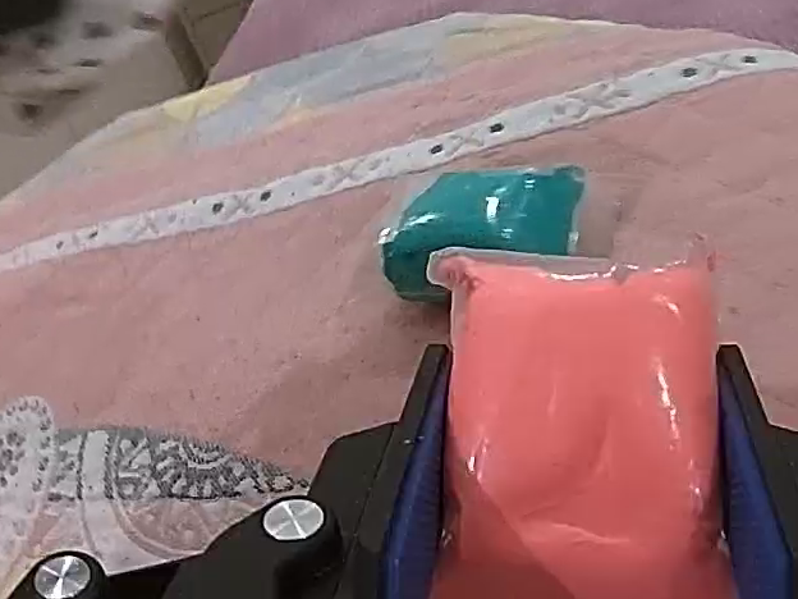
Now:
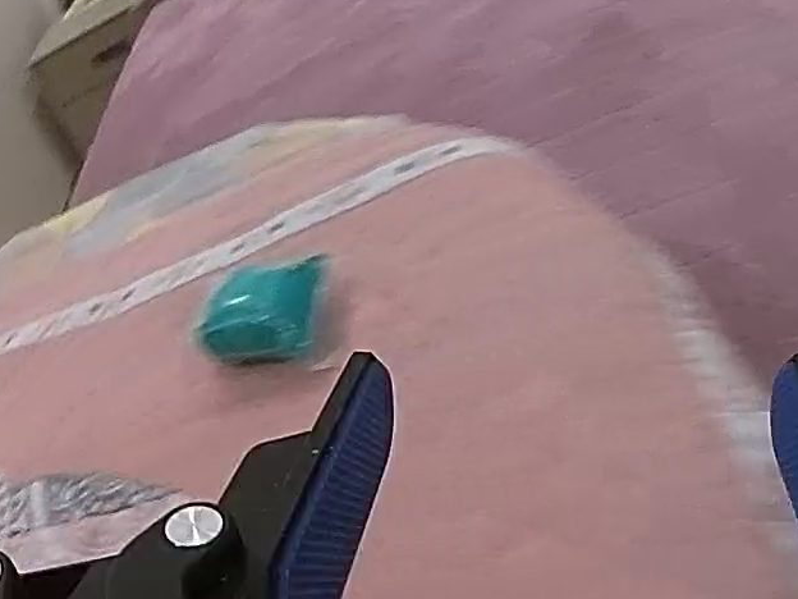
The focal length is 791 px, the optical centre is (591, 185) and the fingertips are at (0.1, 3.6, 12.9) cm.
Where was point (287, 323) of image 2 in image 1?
[532, 252]
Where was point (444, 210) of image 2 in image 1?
[756, 132]
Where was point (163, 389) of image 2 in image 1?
[306, 326]
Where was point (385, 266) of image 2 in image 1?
[673, 196]
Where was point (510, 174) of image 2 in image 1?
out of view
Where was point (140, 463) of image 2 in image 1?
[260, 430]
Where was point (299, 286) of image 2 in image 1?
[548, 204]
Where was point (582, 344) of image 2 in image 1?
out of view
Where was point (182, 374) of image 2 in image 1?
[339, 309]
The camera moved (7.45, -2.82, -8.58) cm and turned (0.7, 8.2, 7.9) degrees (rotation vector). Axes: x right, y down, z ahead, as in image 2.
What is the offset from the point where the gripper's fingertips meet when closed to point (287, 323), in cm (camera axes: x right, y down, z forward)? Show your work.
Same point in image 1: (532, 252)
Lens distortion: too large to triangulate
Estimated depth ~ 27.8 cm
Right of the camera ~ -11.4 cm
Down from the camera ~ 5.2 cm
Offset = (right, down, depth) - fingertips = (-11.4, 5.2, 27.8) - (0.1, 3.6, 12.9) = (-11.5, 1.6, 14.9) cm
Between the fingers? no
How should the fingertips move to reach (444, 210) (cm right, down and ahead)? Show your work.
Same point in image 1: (756, 132)
Lens distortion: small
Without the rotation = (756, 132) rotated by (-0.7, -8.2, -7.9) degrees = (633, 129)
Disparity in x = 633 - 444 = 189 px
Pixels from centre = 633 - 591 = 42 px
Depth = (focal length * move right - pixels from centre * move ahead) / disparity = (791 * 7.45 - 42 * (-8.58)) / 189 = (5892.95 - (-360.36)) / 189 = 6253.31 / 189 = 33.1 cm
Right of the camera = (x - centre x) * depth / focal length = (444 - 591) * 33.1 / 791 = -6.2 cm
Down from the camera = (y - centre y) * depth / focal length = (210 - 185) * 33.1 / 791 = 1.0 cm
Offset = (right, down, depth) - fingertips = (-6.2, 1.0, 33.1) - (0.1, 3.6, 12.9) = (-6.3, -2.6, 20.2) cm
Between the fingers? no
